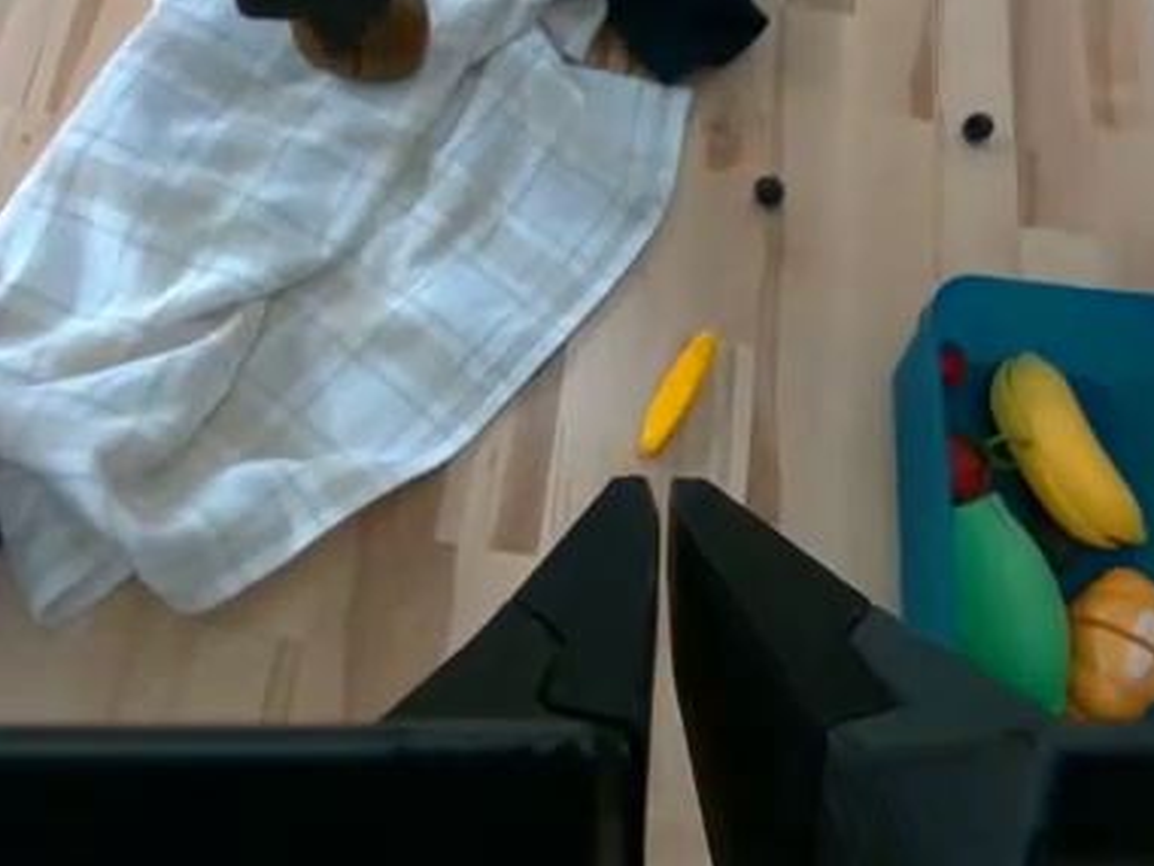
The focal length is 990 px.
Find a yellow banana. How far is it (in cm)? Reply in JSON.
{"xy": [1061, 460], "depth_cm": 42.3}
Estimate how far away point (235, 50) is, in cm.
47.8
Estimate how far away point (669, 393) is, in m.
0.446
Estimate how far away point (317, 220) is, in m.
0.456
